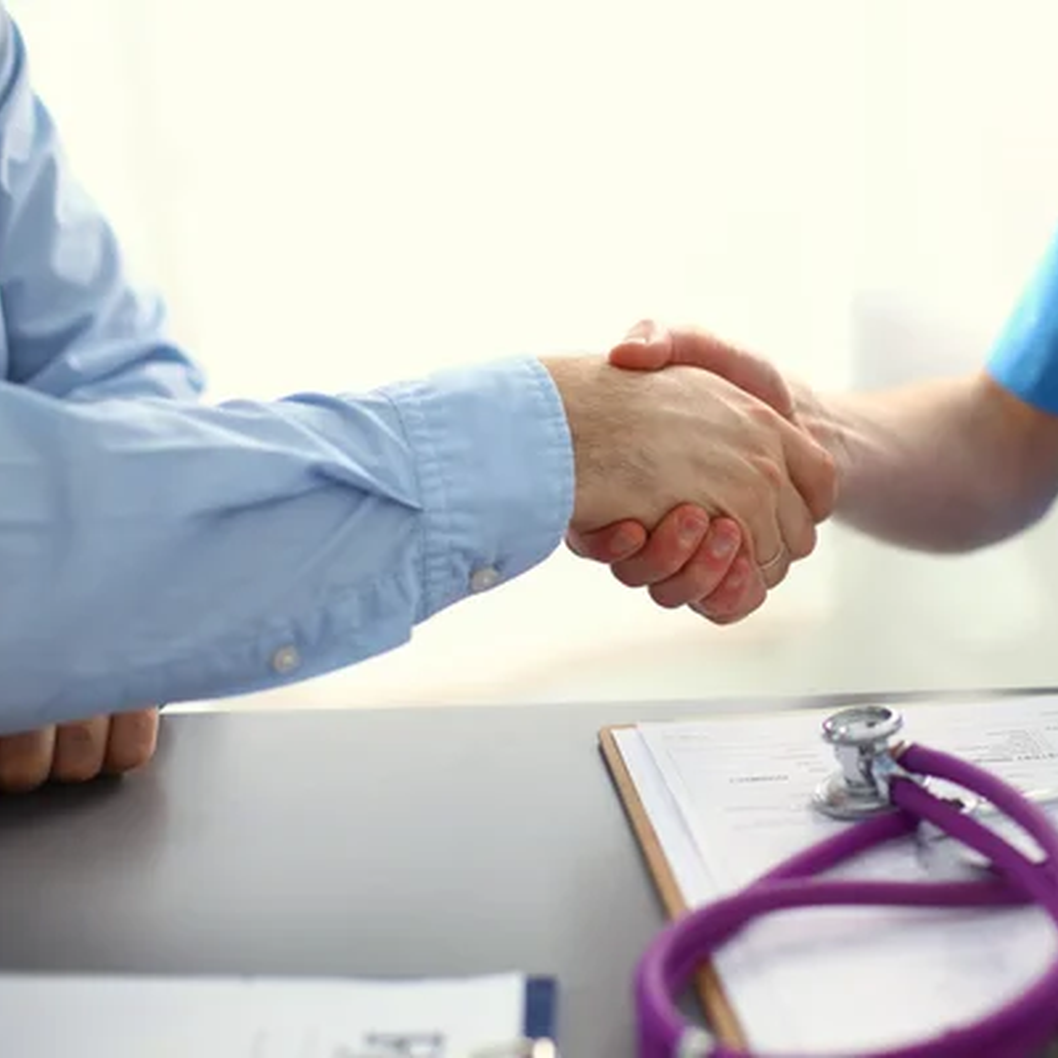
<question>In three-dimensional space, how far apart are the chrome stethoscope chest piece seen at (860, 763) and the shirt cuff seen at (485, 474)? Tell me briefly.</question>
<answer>~0.19 m</answer>
